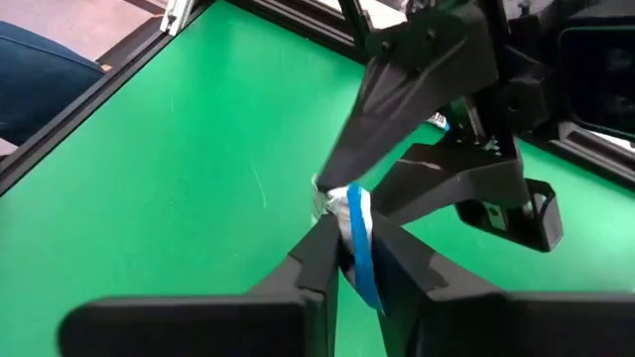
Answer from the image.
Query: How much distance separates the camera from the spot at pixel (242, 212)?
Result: 11.7 in
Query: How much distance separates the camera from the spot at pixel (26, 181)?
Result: 10.1 in
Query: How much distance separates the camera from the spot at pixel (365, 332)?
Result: 10.6 in
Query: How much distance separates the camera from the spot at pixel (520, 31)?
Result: 5.4 in
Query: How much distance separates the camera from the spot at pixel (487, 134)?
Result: 6.3 in
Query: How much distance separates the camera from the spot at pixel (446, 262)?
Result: 2.8 in
